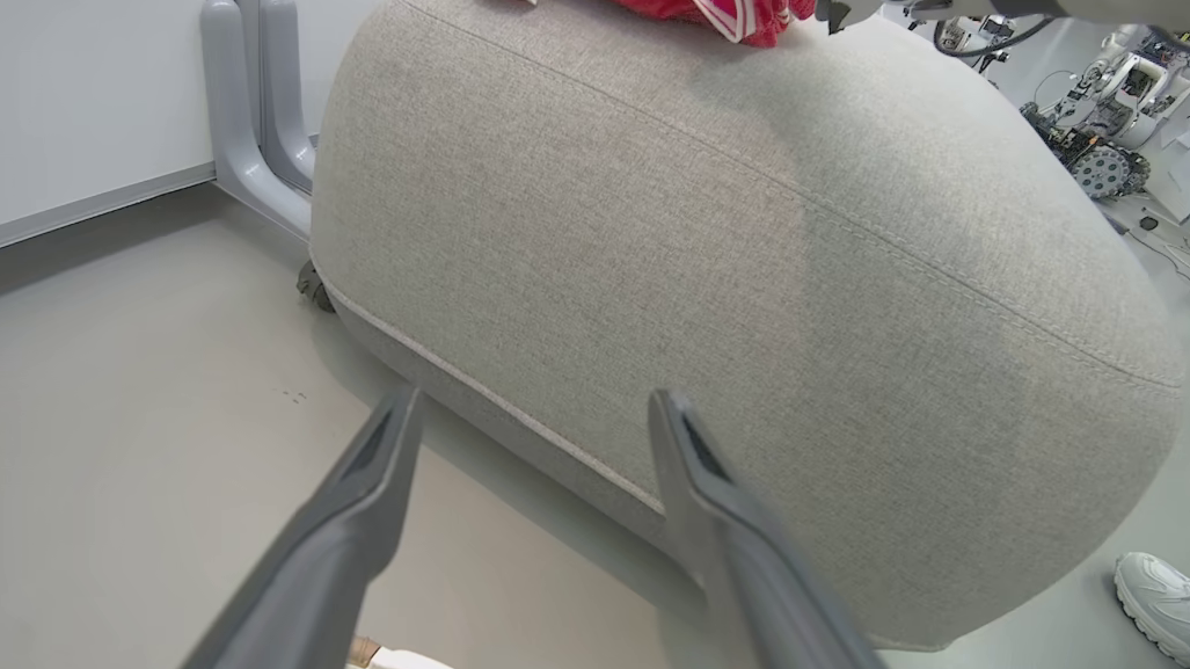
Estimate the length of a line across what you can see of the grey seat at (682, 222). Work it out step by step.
Actual size ≈ 53.9 cm
Opposite edges: (368, 17), (1128, 514)
Size in the image = √((1128 - 368)² + (514 - 17)²) = 908 px
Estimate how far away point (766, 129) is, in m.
0.306
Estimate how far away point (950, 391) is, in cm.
28.4
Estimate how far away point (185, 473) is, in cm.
45.3
